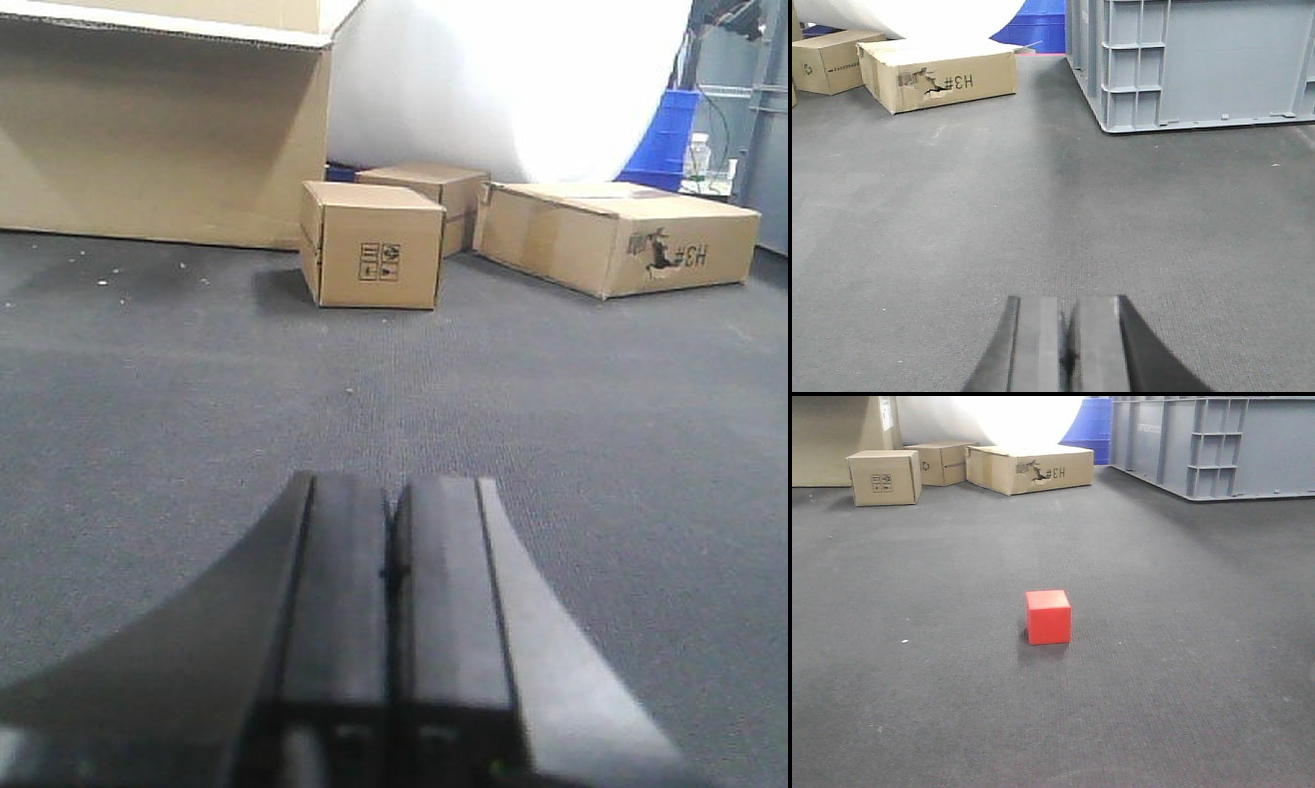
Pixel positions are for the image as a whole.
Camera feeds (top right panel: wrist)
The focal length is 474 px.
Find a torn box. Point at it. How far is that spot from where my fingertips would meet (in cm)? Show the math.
Where the fingertips would meet: at (1064, 315), depth ≈ 12.0 cm
Torn box: at (937, 74), depth ≈ 89.0 cm
Forward = object depth − fingertip depth = 89.0 − 12.0 = 77.0 cm
Right of the fingertips ≈ -23.7 cm
Down from the fingertips ≈ -26.0 cm
Straight-line distance = √(forward² + right² + down²) = √(77.0² + (-23.7)² + (-26.0)²) = 84.7 cm
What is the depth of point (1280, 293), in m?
0.42
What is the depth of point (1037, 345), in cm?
9.3
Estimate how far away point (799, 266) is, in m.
0.48
